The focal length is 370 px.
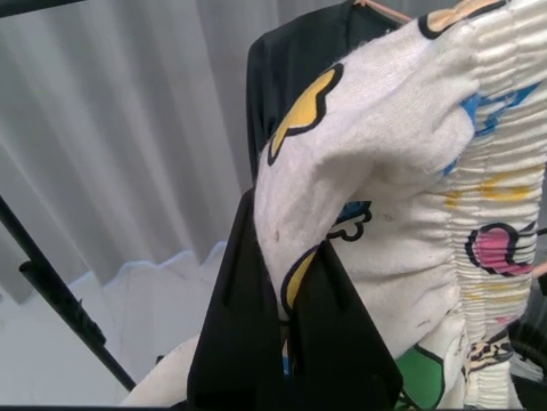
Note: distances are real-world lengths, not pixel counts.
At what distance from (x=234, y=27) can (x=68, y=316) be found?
831mm

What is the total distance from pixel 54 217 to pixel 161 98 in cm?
59.6

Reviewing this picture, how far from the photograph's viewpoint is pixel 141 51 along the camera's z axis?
1003mm

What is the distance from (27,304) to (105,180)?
673 millimetres

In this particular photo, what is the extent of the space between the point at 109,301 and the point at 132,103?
2.653ft

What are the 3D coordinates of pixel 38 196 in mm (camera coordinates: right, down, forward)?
(-803, -30, 1190)

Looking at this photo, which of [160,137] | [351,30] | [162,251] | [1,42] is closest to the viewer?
[351,30]

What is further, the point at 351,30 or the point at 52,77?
the point at 52,77

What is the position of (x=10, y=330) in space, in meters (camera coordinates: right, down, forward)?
(-1.026, 0.489, 1.346)

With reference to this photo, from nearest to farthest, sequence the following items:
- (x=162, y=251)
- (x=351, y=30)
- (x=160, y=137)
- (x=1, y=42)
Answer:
(x=351, y=30) → (x=1, y=42) → (x=160, y=137) → (x=162, y=251)

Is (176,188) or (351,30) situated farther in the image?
(176,188)

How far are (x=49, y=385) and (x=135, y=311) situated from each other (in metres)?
0.367

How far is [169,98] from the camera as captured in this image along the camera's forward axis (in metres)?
1.115

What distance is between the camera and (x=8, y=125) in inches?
40.23

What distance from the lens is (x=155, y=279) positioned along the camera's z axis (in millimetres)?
1495

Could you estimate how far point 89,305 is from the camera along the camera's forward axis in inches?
55.78

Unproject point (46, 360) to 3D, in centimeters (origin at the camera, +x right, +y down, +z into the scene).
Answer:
(-81.7, 55.7, 125.1)

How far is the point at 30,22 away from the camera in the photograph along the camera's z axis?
34.43 inches

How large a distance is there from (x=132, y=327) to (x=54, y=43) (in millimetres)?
976

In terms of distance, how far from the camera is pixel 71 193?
4.067ft

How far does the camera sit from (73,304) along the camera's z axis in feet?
2.271

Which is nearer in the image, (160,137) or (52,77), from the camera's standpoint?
(52,77)

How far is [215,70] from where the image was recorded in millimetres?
1078
